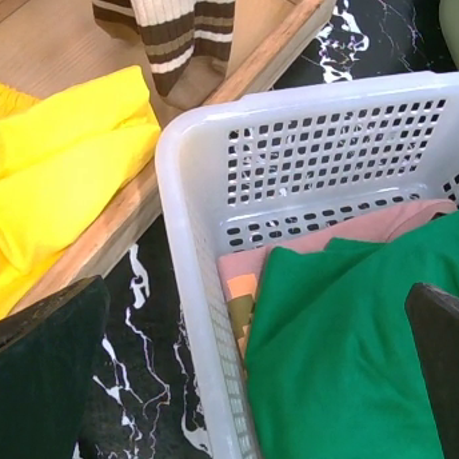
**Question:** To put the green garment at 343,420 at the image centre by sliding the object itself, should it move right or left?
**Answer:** left

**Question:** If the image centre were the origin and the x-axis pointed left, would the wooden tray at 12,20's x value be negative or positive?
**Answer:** positive

